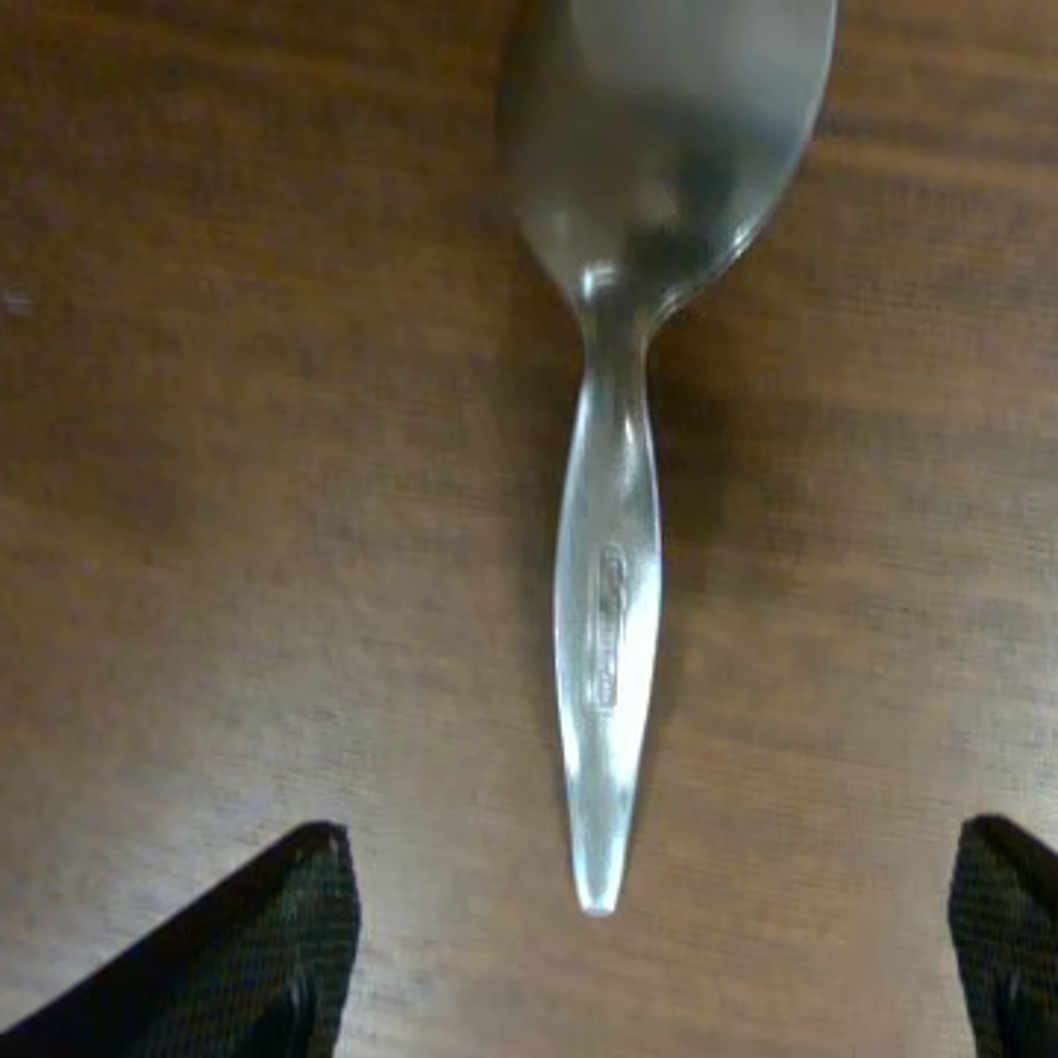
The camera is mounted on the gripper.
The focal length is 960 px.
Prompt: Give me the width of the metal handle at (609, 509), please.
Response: 1.1 centimeters.

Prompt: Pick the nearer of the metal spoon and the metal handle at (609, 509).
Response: The metal spoon.

